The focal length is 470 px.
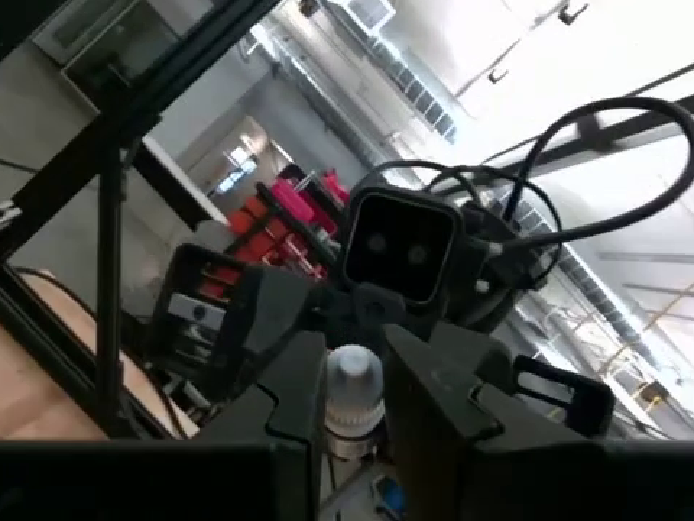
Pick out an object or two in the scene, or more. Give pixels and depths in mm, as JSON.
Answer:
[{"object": "small dark-bodied food coloring bottle", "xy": [350, 379], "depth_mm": 92}]

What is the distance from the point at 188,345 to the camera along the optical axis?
203mm

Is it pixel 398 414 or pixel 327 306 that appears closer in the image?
pixel 398 414

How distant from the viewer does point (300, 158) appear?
460.9 centimetres

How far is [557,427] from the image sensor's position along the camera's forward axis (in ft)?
0.210

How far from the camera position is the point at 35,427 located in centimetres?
42.3

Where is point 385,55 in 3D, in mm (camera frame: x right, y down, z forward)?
(295, -1632, 3770)

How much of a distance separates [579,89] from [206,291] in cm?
334.1

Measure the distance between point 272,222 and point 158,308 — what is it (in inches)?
89.11

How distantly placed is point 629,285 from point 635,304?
162mm

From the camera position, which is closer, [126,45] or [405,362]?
[405,362]

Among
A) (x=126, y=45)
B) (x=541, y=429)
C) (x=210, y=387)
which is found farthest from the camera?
(x=126, y=45)

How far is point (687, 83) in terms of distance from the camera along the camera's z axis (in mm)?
1697

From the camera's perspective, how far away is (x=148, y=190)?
14.242 ft

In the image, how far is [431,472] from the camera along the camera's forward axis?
7.2 cm

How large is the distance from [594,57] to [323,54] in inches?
90.70

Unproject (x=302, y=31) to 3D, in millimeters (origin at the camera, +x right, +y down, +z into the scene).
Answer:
(-412, -2095, 4250)

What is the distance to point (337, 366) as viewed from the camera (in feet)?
0.307
